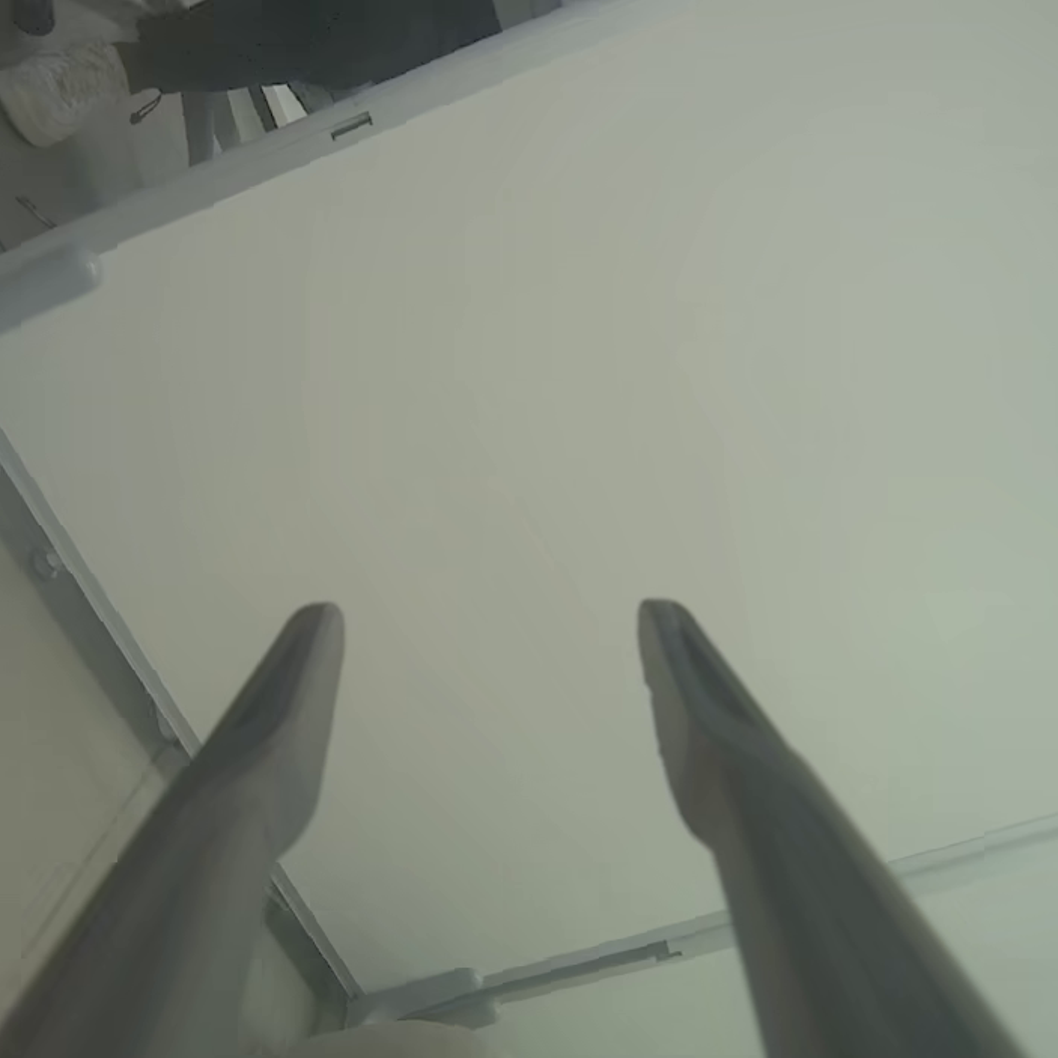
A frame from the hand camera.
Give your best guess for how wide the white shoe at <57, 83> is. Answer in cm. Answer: 11.7 centimetres wide.
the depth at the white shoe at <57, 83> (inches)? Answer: 42.6 inches from the camera.
